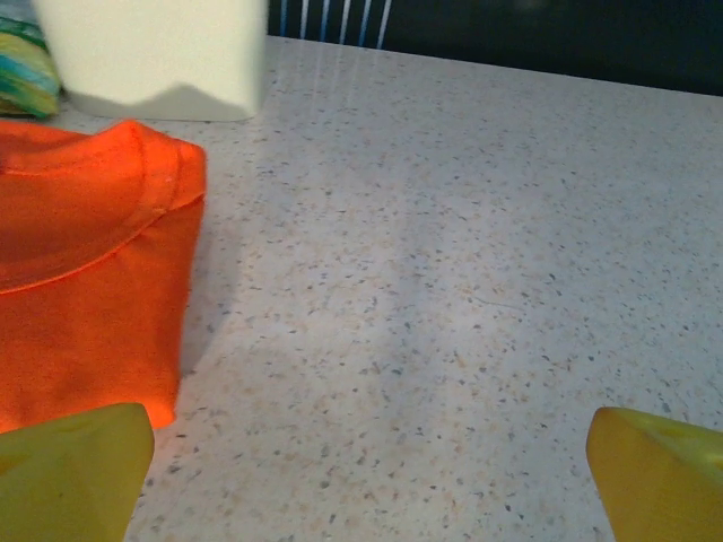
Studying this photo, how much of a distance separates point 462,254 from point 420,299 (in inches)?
1.78

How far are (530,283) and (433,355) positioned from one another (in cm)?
8.0

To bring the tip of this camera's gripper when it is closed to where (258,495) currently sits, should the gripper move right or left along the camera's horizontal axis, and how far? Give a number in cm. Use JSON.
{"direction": "left", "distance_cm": 3.7}

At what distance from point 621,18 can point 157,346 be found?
0.516m

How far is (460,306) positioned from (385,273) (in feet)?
0.136

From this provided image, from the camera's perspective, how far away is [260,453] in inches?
6.33

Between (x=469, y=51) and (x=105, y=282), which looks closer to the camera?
(x=105, y=282)

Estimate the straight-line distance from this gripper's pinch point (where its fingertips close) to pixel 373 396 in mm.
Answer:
92

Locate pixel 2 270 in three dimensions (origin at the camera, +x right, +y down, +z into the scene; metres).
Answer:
(-0.141, 0.000, 0.171)

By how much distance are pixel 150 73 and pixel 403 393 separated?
226 millimetres

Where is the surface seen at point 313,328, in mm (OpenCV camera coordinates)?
(-22, 26, 199)

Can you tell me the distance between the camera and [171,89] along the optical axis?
261mm

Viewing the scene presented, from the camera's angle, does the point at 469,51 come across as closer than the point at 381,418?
No

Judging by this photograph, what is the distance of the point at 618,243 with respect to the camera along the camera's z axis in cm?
28.4

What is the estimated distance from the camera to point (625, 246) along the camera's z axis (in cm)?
28.3

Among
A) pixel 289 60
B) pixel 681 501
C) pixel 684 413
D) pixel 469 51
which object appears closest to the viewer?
pixel 681 501

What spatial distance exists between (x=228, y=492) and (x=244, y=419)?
0.086 ft

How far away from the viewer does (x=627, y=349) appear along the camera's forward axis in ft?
0.745

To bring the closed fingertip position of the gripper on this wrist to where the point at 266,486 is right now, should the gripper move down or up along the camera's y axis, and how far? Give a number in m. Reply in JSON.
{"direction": "down", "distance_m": 0.042}

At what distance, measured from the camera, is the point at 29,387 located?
5.72 inches

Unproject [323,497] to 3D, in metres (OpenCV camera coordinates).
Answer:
(-0.013, 0.081, 0.155)

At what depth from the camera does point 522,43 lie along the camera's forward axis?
0.439 m

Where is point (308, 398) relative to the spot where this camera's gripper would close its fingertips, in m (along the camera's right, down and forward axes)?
(-0.023, 0.018, 0.085)

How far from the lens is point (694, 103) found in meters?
0.469

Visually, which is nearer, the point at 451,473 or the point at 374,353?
the point at 451,473

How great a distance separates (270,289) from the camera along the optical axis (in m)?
0.209

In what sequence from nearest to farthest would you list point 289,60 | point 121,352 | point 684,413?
point 121,352 → point 684,413 → point 289,60
